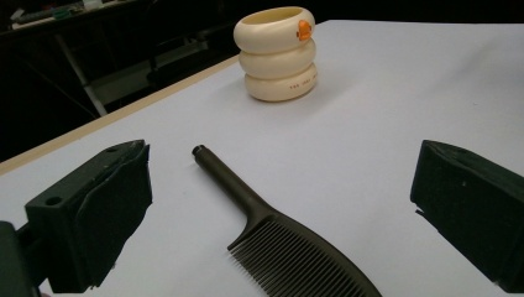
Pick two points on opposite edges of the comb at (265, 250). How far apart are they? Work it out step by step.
Real span ≈ 4.6 cm
Edge pixels: (248, 272), (290, 218)
Span in pixels = √((290 − 248)² + (272 − 218)²) = 68 px
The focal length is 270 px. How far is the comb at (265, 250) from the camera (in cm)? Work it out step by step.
Depth = focal length × real span / span in pixels = 270 × 4.6 / 68 = 18.3 cm
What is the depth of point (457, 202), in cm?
7.2
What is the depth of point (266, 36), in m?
0.306
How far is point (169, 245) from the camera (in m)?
0.204
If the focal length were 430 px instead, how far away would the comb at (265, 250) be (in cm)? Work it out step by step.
Depth = focal length × real span / span in pixels = 430 × 4.6 / 68 = 29.1 cm
